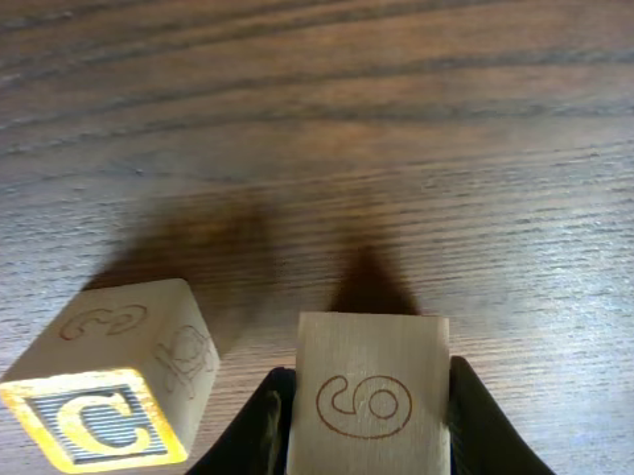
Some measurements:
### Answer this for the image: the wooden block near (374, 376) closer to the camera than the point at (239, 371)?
Yes.

